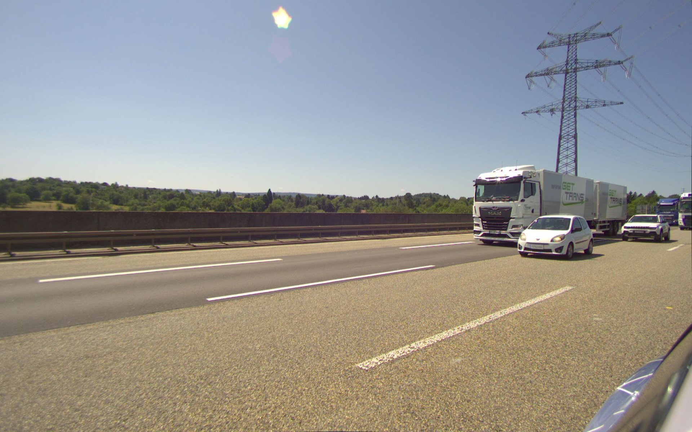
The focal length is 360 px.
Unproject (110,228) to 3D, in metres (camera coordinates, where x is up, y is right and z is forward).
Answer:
(-0.58, -8.67, 13.45)

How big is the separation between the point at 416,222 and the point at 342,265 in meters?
16.3

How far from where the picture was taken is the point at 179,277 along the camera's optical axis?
26.9ft

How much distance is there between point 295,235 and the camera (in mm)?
18778

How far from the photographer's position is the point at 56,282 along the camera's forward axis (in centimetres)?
753

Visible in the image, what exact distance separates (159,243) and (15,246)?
4.31 m

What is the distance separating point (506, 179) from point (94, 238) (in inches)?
663

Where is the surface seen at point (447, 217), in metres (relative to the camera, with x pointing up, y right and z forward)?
(-0.43, 8.27, 27.84)

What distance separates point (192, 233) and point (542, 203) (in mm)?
15965

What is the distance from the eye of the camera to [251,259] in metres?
11.4

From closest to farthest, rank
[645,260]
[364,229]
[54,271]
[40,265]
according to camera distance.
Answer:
[54,271], [40,265], [645,260], [364,229]

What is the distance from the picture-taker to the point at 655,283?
7.59m

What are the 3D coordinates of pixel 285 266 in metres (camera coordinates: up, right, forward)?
(-1.45, -1.51, 9.73)

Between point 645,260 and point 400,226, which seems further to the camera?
point 400,226

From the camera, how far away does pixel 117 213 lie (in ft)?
44.6

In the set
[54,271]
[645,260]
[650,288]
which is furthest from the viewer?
[645,260]

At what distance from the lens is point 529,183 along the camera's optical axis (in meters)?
16.5

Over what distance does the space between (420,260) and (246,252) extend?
6372mm

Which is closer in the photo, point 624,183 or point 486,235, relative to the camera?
point 486,235

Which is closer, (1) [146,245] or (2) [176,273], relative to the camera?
(2) [176,273]

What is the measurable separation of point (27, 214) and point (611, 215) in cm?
3159

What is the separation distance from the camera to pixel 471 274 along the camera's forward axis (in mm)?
8722

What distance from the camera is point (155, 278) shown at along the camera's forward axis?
7.95 m
